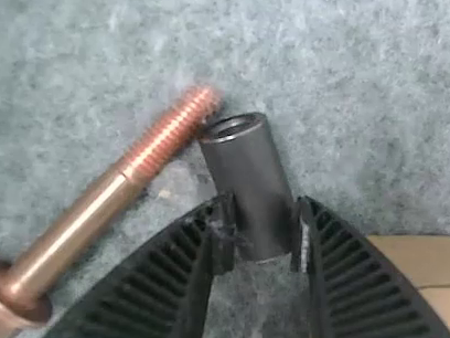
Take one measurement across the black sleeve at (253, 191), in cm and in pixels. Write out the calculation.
Physical size ≈ 3.7 cm
Edges: (228, 118), (276, 256)
Apparent size = √((276 − 228)² + (256 − 118)²) = 146 px
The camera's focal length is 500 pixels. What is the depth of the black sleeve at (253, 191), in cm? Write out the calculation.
Distance from the camera = focal length × physical size / apparent size = 500 × 3.7 / 146 = 12.7 cm
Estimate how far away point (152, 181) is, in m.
0.131
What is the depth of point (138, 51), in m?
0.128
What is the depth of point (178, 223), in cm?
11.2
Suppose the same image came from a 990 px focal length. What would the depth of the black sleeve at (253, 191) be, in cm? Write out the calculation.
Distance from the camera = focal length × physical size / apparent size = 990 × 3.7 / 146 = 25.1 cm
